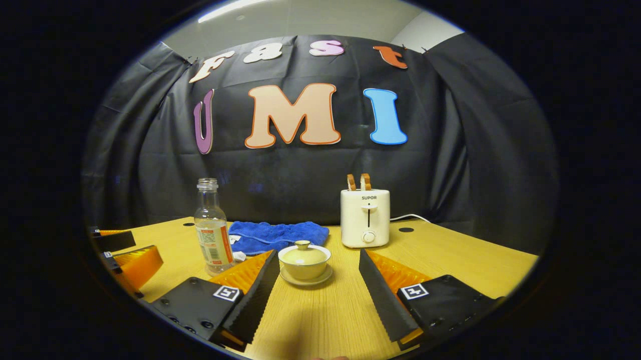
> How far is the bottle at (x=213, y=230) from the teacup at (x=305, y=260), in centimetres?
17.1 centimeters
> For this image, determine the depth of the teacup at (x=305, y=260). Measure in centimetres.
23.1 centimeters
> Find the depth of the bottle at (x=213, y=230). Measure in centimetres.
22.2 centimeters
